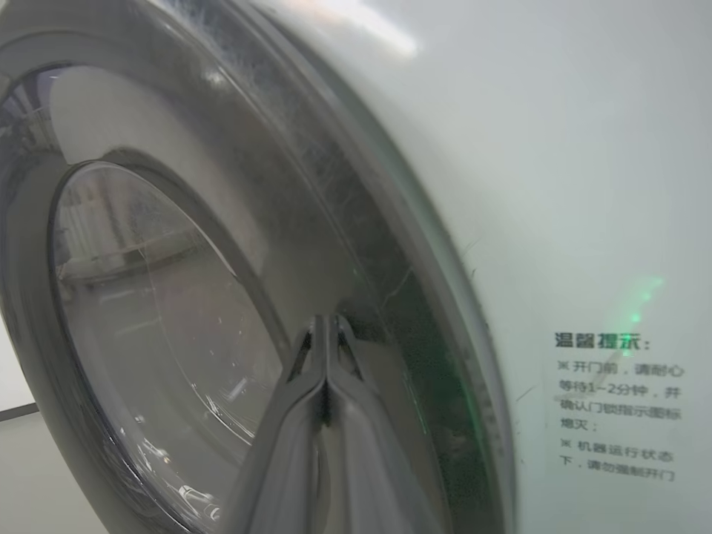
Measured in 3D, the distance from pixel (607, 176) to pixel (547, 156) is 0.014 m.
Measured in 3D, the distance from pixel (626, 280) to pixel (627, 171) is 0.026 m.
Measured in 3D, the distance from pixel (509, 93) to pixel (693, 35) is 0.035 m.
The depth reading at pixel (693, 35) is 0.075 m.
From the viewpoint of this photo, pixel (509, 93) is 0.096 m away.
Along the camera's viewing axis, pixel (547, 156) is 0.096 m out.
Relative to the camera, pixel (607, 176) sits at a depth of 0.090 m.
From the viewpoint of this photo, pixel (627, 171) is 0.088 m away.
